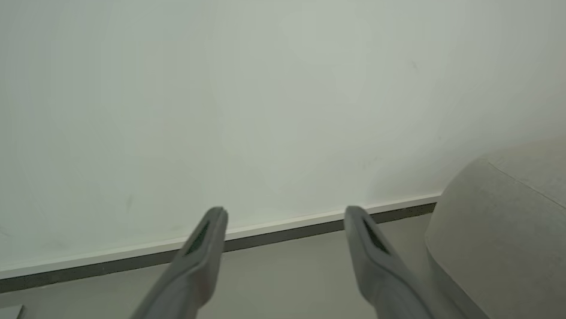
Point <35, 54> — depth, in inches?

17.9

Please tell me the depth of point <22, 186> as seen from the camera. (in inches)

20.7

Tell me the distance between the camera and point <21, 69>. (in inches)

17.9

Please estimate how far point <272, 80> lies from point <35, 54>. (in inches)

15.2

Quick sanity check: point <108, 213> more than 43 in out from the camera? (yes/no)

No

What's the 3D distance point <22, 186> to point <311, 105>, in inches?

22.9

